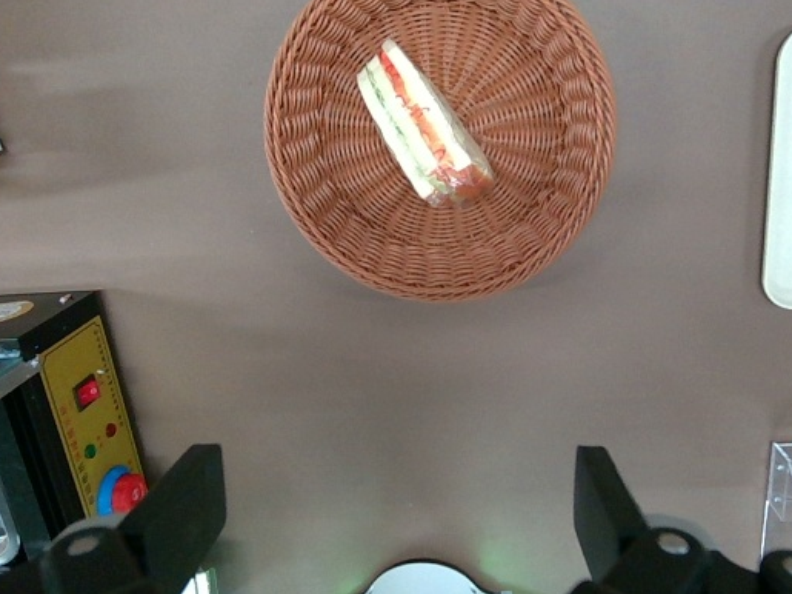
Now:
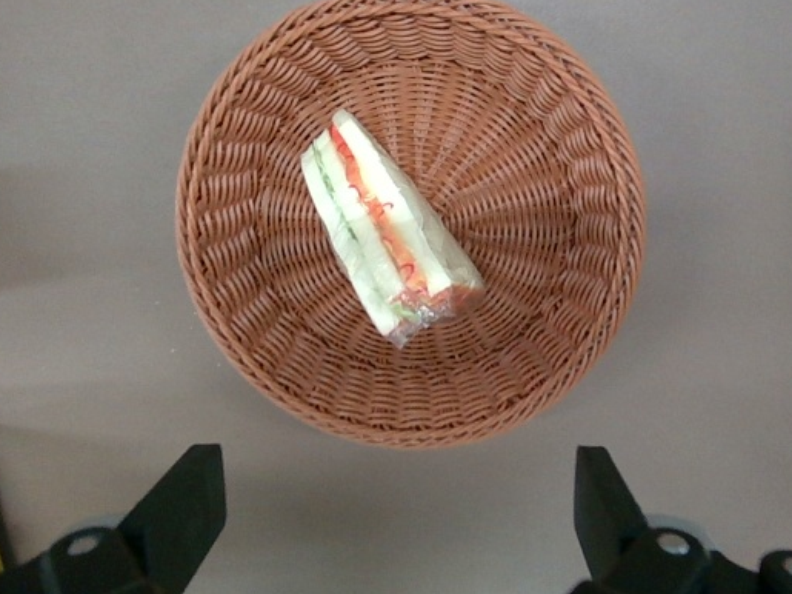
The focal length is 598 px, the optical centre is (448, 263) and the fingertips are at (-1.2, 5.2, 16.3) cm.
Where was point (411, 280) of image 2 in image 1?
[443, 160]
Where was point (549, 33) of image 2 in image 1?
out of view
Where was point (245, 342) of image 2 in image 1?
[313, 218]
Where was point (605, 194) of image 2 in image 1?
[587, 107]
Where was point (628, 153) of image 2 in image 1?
[603, 74]
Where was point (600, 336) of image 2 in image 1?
[580, 216]
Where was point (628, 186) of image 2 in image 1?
[603, 100]
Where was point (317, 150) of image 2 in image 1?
[370, 70]
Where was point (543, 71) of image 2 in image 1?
[542, 11]
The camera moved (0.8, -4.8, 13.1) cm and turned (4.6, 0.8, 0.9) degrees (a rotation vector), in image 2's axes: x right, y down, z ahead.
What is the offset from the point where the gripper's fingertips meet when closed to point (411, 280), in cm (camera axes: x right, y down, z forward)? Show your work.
Match in image 1: (443, 160)
Lens distortion: small
With the camera's turn undone = (443, 160) rotated by (-4.6, -0.8, -0.9) degrees = (434, 209)
Shift in y = 209 - 280 = -71 px
Pixels from centre = 209 - 263 = -54 px
Depth = (focal length * move down - pixels from centre * move ahead) / shift = (598 * (-4.8) - (-54) * 13.1) / (-71) = (-2870.4 - (-707.4)) / (-71) = -2163 / (-71) = 30.5 cm
Right of the camera = (x - centre x) * depth / focal length = (411 - 448) * 30.5 / 598 = -1.9 cm
Down from the camera = (y - centre y) * depth / focal length = (280 - 263) * 30.5 / 598 = 0.9 cm
Offset = (right, down, depth) - fingertips = (-1.9, 0.9, 30.5) - (-1.2, 5.2, 16.3) = (-0.7, -4.3, 14.2) cm
Between the fingers? no
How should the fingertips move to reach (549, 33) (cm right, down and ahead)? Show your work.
Match in image 1: out of view, so can't triangulate
Depth: about 33.6 cm
Right of the camera = (x - centre x) * depth / focal length = (549 - 448) * 33.6 / 598 = 5.7 cm
Down from the camera = (y - centre y) * depth / focal length = (33 - 263) * 33.6 / 598 = -12.9 cm
Offset = (right, down, depth) - fingertips = (5.7, -12.9, 33.6) - (-1.2, 5.2, 16.3) = (6.9, -18.1, 17.3) cm
Between the fingers? no
